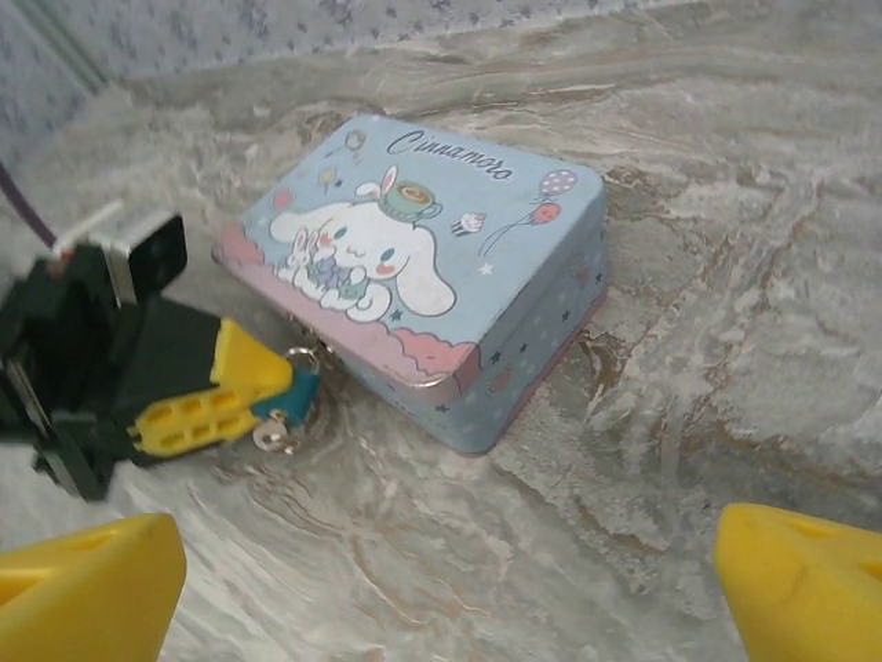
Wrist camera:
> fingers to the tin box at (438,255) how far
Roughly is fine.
0.15 meters.
